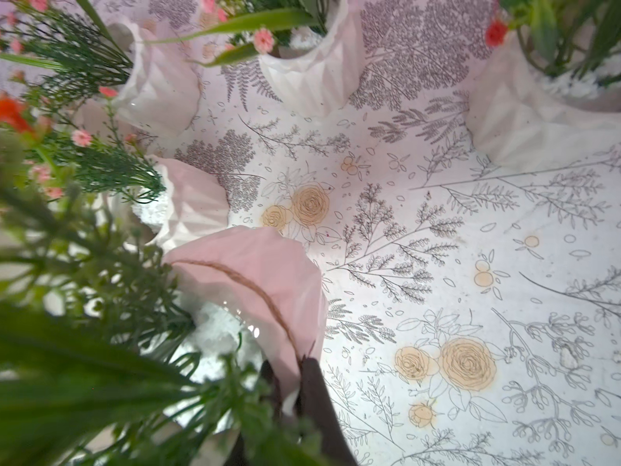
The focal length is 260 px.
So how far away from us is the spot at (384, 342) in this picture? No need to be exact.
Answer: 24 cm.
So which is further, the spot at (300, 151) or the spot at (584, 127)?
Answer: The spot at (300, 151).
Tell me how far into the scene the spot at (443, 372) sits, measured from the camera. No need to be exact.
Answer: 23 cm.
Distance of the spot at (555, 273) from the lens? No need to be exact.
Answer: 21 cm.
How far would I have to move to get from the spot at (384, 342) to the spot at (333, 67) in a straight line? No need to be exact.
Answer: 22 cm.
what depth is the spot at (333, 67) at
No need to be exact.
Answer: 20 cm.
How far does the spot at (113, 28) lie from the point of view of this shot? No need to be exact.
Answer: 24 cm.
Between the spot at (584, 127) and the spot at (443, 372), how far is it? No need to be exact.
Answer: 18 cm.
